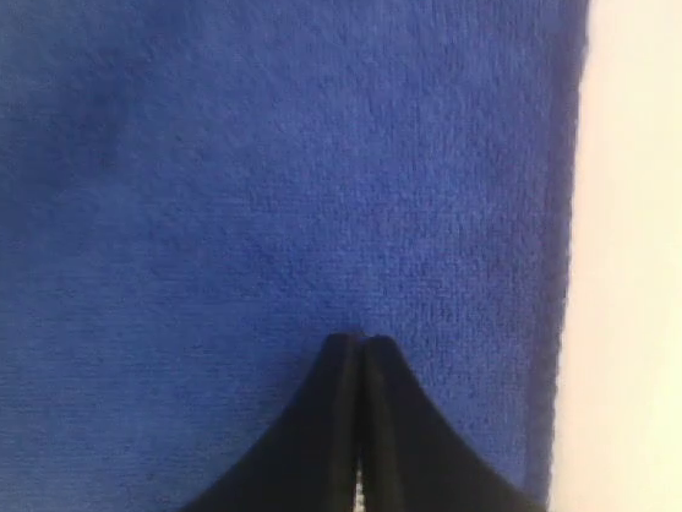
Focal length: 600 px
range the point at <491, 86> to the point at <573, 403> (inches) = 3
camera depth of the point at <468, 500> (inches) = 3
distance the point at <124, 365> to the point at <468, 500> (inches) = 3
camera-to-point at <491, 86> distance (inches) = 5
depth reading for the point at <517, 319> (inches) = 5
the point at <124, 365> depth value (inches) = 5
